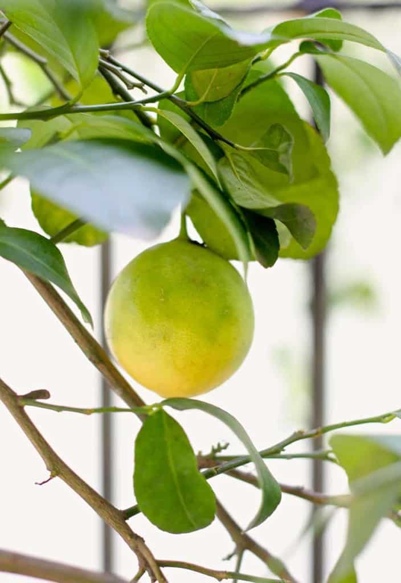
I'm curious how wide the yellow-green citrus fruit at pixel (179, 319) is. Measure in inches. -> 3.0 in.
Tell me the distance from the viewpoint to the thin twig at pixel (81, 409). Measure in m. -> 0.556 m.
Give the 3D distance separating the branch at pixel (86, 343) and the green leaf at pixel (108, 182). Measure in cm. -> 20.5 cm.
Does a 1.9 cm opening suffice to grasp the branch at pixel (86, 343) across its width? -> Yes.
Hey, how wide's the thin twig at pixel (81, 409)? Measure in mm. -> 3 mm.
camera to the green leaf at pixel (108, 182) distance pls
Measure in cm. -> 41.8 cm.
